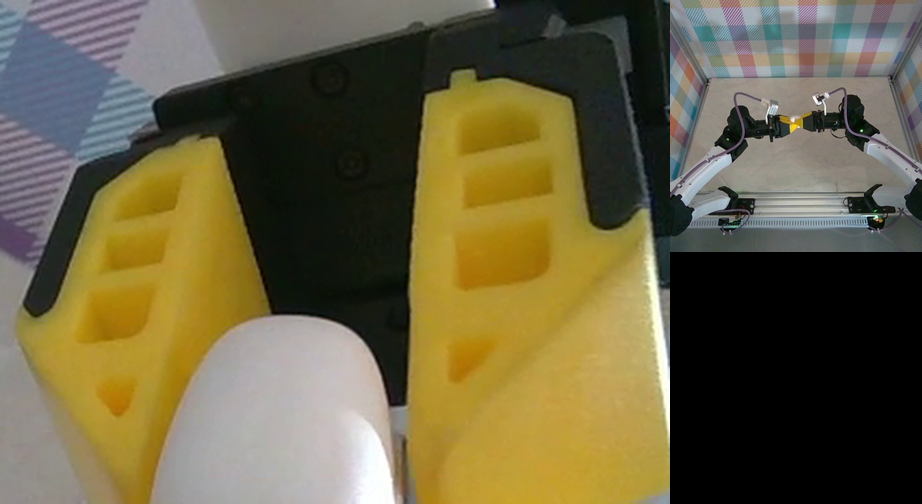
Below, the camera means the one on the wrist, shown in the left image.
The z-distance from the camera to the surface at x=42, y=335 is 105 millimetres.
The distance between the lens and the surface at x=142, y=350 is 98 millimetres.
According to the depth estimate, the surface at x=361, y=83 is 144 millimetres from the camera.
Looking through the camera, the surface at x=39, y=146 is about 749 millimetres away.
